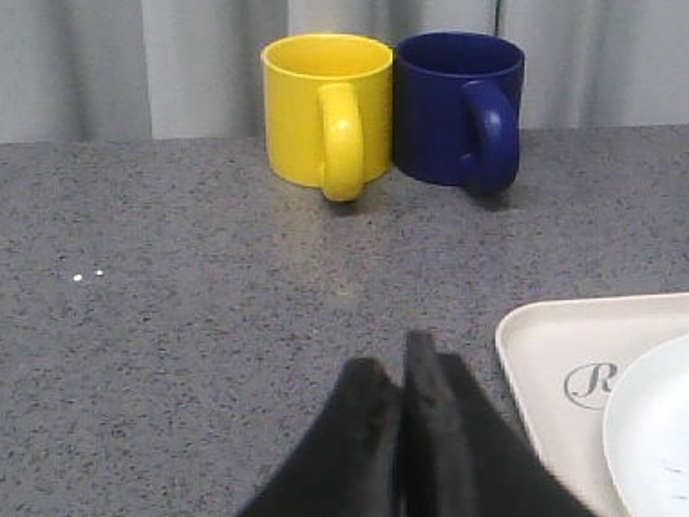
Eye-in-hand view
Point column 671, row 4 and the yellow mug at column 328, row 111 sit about 281 millimetres from each other.
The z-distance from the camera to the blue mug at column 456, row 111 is 568 millimetres.
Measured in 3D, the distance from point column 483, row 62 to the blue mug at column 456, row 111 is 73 millimetres.
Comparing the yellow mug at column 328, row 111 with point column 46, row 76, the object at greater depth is point column 46, row 76.
